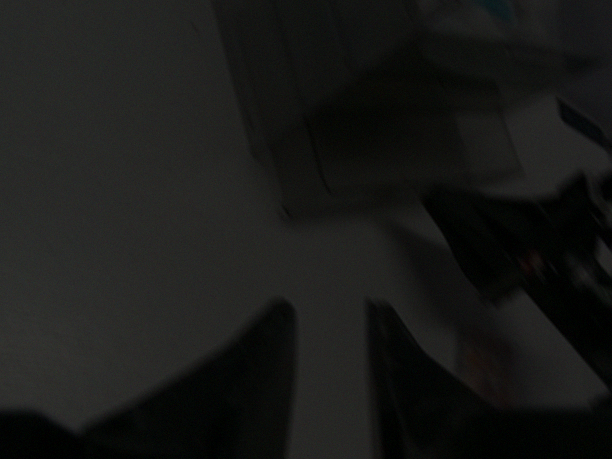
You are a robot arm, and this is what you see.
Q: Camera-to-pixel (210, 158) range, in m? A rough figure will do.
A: 0.42 meters
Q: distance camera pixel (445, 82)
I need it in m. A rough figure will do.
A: 0.42 meters
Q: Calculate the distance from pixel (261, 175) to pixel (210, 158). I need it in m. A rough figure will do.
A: 0.04 meters
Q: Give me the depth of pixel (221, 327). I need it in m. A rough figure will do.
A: 0.38 meters
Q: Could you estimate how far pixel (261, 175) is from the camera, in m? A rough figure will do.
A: 0.44 meters
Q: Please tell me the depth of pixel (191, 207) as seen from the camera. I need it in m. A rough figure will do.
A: 0.39 meters
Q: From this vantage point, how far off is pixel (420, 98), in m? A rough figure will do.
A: 0.44 meters
